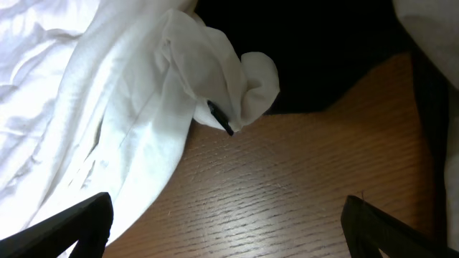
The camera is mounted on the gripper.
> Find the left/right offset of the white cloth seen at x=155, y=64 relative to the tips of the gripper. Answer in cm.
3.9 to the left
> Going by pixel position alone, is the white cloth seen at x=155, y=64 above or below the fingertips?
Above.
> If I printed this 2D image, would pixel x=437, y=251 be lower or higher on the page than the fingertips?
Lower.
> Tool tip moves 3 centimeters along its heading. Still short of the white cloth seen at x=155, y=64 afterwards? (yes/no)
Yes.
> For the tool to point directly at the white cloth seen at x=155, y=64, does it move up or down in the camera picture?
up
